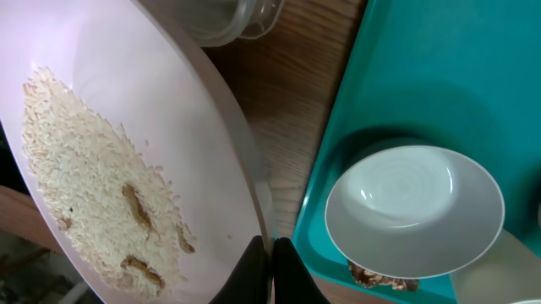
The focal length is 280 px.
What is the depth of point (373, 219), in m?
0.251
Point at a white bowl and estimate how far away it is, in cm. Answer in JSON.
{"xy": [414, 211], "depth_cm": 24.3}
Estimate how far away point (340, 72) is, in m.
0.215
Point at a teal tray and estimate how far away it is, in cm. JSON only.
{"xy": [440, 87], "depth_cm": 20.2}
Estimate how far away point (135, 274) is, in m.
0.147
